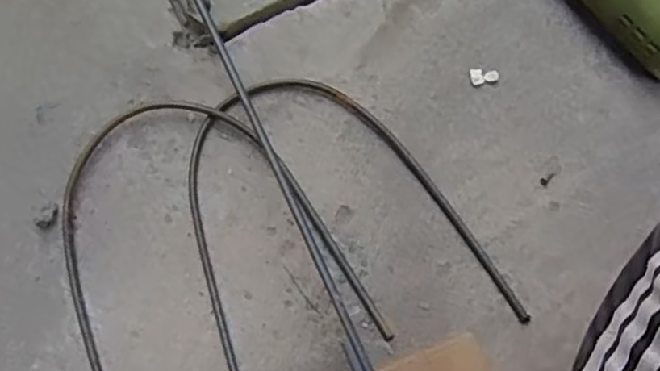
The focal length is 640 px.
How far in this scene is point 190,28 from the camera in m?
0.578

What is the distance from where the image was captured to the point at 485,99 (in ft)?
1.849

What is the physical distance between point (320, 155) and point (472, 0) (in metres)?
0.205

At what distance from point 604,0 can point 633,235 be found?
0.200 m

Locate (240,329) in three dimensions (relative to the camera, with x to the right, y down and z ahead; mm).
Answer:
(-70, 112, 490)

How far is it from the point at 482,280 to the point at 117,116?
32.7cm

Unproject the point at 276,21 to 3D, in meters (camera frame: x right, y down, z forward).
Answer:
(-0.048, -0.147, 0.571)

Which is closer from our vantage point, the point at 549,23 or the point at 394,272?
the point at 394,272

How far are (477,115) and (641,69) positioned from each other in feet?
0.519

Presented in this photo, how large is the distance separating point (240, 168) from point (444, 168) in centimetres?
17.1

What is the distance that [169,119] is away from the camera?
0.531 metres

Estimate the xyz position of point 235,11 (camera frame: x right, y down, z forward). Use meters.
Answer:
(-0.086, -0.157, 0.575)

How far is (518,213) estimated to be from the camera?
1.752ft

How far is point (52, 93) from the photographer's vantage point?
52.8cm

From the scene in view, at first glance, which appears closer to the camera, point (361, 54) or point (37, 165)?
point (37, 165)

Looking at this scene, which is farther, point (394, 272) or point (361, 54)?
point (361, 54)

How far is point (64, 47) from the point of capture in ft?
1.779

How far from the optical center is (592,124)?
566 mm

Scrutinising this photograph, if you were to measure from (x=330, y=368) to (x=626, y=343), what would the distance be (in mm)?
239

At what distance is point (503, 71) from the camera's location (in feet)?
1.878

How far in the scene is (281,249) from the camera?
0.511 m
